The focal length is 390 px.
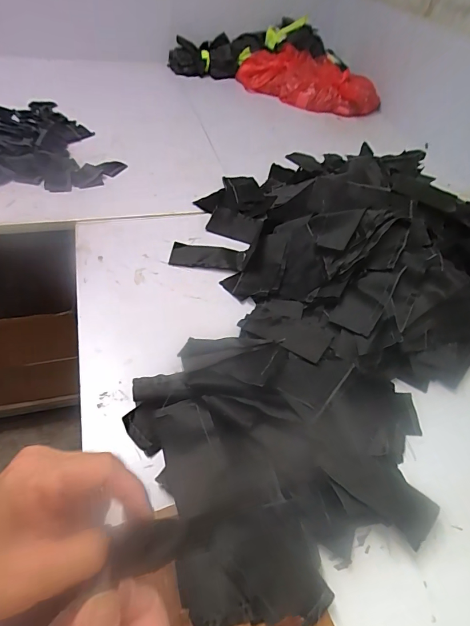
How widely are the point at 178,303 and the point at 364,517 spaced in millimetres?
343

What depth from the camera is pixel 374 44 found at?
3.930 feet

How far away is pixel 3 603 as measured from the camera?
17.2cm

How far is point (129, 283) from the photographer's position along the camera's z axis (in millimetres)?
569

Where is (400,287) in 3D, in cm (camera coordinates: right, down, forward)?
(21.5, -3.3, 50.1)

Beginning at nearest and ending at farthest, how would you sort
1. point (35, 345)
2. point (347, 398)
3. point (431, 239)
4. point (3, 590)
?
1. point (3, 590)
2. point (347, 398)
3. point (431, 239)
4. point (35, 345)

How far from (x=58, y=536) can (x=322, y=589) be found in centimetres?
23.6

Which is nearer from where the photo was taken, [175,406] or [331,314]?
[175,406]

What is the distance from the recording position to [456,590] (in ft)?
1.130

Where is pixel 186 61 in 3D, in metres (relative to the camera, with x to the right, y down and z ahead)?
(-0.156, -0.804, 1.236)

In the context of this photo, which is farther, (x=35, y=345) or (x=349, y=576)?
(x=35, y=345)

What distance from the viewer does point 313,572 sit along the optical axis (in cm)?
31.9

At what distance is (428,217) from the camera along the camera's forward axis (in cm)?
64.8

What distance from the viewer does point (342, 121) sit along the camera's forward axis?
1.131 m

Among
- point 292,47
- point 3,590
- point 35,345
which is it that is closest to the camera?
point 3,590

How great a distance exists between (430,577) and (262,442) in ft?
0.627

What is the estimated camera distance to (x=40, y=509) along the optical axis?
0.180 meters

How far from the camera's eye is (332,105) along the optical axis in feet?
3.672

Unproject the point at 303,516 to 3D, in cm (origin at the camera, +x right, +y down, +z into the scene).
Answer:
(6.2, 18.3, 34.8)

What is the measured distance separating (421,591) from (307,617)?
0.382 ft

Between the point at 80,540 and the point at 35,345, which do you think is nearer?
the point at 80,540

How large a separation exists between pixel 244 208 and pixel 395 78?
2.804ft

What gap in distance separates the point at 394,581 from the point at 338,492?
0.286ft
